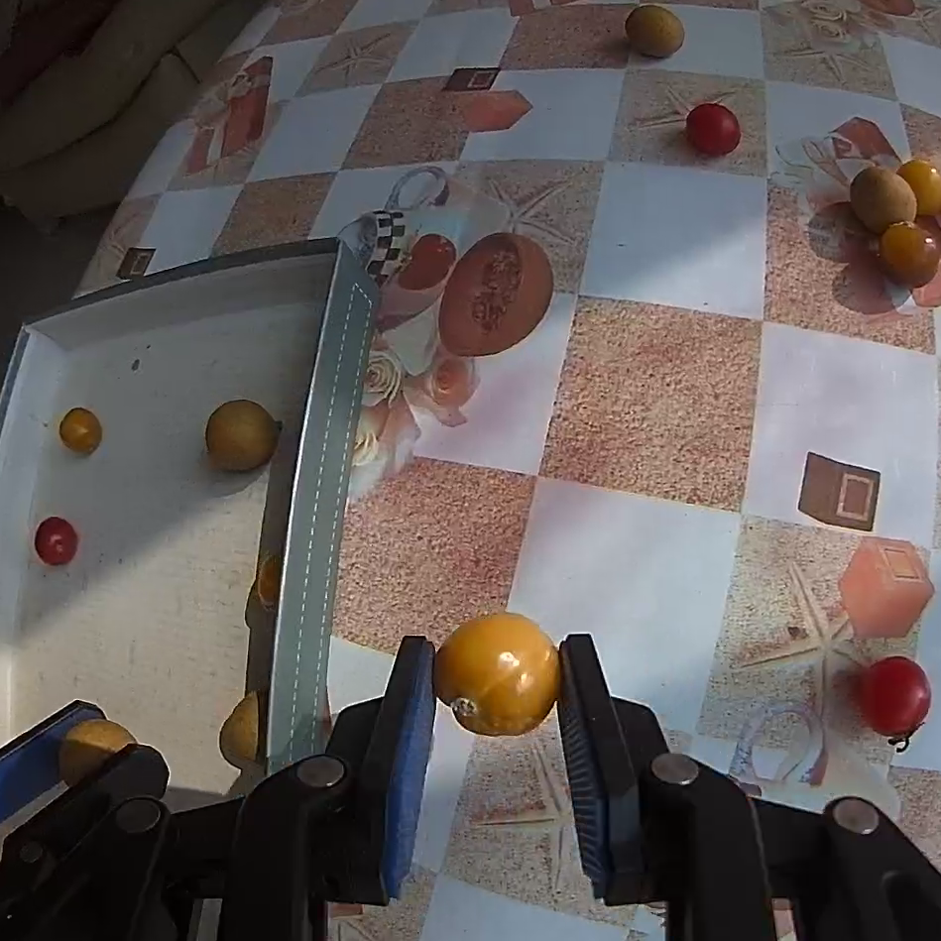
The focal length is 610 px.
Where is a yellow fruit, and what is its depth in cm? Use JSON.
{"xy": [499, 673], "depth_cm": 11.0}
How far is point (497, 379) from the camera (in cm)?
20.4
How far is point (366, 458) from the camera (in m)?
0.21
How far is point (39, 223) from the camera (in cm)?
134.0
